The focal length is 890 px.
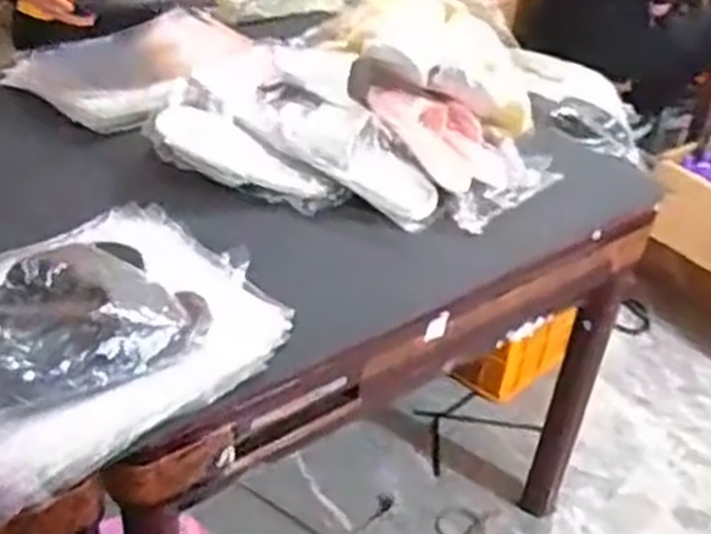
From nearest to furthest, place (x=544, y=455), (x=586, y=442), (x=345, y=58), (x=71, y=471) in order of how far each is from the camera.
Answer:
(x=71, y=471)
(x=345, y=58)
(x=544, y=455)
(x=586, y=442)

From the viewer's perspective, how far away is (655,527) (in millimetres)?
2036

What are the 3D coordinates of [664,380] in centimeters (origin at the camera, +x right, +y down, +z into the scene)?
(81.4, 29.9, 237.9)

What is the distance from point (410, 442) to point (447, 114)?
87.9 centimetres

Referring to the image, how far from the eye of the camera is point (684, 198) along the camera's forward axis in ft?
8.24

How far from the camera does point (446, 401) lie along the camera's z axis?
2307 millimetres

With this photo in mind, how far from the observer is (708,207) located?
8.152ft

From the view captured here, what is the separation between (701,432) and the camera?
7.497ft

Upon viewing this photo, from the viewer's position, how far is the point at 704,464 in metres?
2.21

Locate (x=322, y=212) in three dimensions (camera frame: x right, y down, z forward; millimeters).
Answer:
(-53, -86, 1413)

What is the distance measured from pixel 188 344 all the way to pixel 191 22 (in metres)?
1.08

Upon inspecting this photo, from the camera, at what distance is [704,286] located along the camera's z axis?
2539 mm

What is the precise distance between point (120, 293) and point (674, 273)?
1.92m

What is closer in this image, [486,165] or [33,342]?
[33,342]

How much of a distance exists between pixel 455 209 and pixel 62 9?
2.581 feet

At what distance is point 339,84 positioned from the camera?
4.908 feet

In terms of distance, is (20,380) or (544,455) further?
(544,455)

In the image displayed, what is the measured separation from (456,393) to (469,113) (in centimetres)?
101.8

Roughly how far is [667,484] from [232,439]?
1.37 m

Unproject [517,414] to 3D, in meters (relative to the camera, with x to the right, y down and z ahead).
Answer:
(0.415, 0.380, 2.303)

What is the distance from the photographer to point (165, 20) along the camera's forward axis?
6.125 feet

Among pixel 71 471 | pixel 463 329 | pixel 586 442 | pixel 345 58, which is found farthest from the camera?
pixel 586 442
